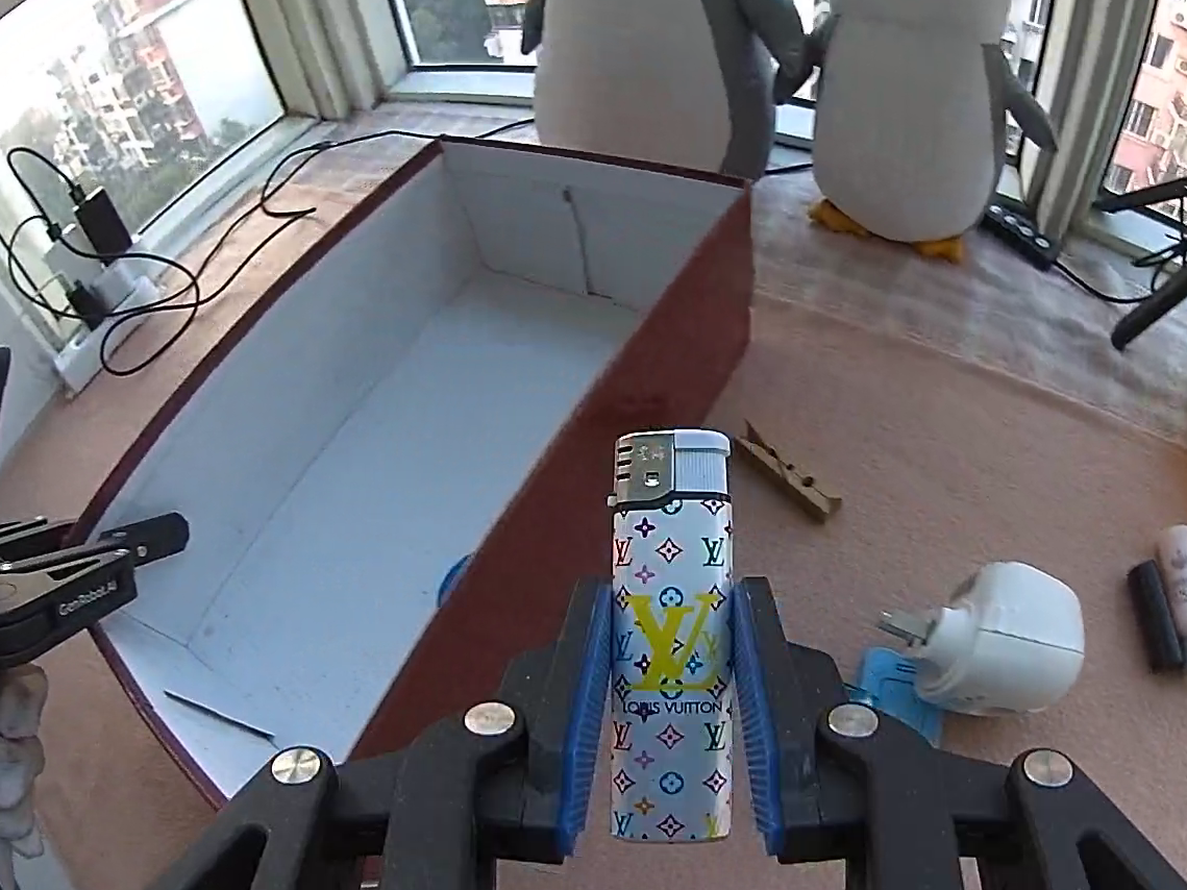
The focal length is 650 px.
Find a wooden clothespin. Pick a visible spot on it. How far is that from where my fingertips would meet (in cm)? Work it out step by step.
Where the fingertips would meet: pixel (675, 609), depth: about 12.9 cm
Wooden clothespin: pixel (788, 479), depth: about 28.3 cm
Forward = object depth - fingertip depth = 28.3 - 12.9 = 15.4 cm
Right of the fingertips: about 5.1 cm
Down from the fingertips: about -1.5 cm
Straight-line distance = sqrt(forward^2 + right^2 + down^2) = sqrt(15.4^2 + 5.1^2 + (-1.5)^2) = 16.3 cm
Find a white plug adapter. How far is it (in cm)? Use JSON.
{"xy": [996, 641], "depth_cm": 18.9}
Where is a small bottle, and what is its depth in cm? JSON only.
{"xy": [1184, 573], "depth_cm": 22.4}
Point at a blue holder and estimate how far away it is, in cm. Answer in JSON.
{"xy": [887, 688], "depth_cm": 23.0}
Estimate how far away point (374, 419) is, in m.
0.33
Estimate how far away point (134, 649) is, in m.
0.18
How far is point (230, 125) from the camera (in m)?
0.53
